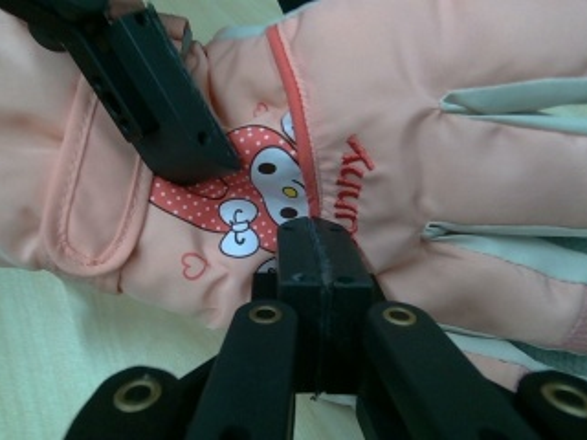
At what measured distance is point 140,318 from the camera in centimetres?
14.8

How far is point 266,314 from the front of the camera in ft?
0.232

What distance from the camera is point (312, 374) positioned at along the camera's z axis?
0.265 ft

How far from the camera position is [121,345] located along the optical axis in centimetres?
14.3

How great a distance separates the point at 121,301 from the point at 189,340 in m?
0.033

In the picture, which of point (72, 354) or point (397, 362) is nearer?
point (397, 362)

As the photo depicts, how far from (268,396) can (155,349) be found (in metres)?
0.105

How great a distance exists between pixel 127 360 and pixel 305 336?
9.3cm

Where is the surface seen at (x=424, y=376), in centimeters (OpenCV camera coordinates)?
(1.8, 2.2, 5.7)

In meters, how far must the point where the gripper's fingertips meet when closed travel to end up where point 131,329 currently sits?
0.079

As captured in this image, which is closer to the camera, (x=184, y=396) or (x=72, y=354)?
(x=184, y=396)

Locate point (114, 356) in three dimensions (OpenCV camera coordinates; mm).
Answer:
(-66, 50, 141)

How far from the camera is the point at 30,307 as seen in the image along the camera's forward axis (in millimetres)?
152

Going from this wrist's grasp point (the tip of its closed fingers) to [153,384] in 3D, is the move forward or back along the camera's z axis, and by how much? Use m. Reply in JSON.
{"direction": "back", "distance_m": 0.056}

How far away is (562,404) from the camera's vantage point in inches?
2.22

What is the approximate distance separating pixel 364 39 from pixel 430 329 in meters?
0.089

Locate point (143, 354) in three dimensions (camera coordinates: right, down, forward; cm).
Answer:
(-5.5, 4.9, 14.2)

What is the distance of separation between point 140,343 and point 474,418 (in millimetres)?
124

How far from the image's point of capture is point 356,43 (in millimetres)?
120

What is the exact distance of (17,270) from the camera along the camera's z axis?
161 mm

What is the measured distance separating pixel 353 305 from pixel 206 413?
36 mm

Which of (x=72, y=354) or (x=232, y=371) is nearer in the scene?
(x=232, y=371)

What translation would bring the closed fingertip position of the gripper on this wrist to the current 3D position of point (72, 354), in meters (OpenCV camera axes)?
(-0.084, 0.042, 0.029)

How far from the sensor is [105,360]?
0.463 ft
